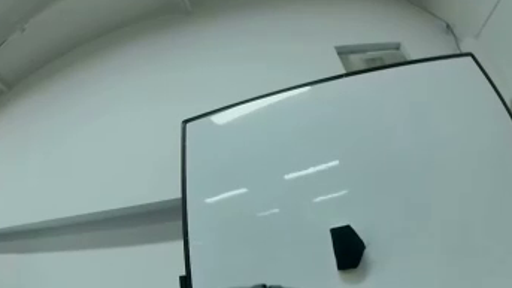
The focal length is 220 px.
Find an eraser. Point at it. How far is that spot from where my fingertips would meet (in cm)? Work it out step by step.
Where the fingertips would meet: pixel (255, 277), depth ~ 10.7 cm
Eraser: pixel (345, 246), depth ~ 53.0 cm
Ahead = object depth - fingertip depth = 53.0 - 10.7 = 42.3 cm
Right of the fingertips ~ 19.6 cm
Down from the fingertips ~ 13.5 cm
Distance = sqrt(ahead**2 + right**2 + down**2) = sqrt(42.3**2 + 19.6**2 + 13.5**2) = 48.5 cm
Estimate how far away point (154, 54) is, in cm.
131.0
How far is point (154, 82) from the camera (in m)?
1.198
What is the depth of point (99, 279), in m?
0.883
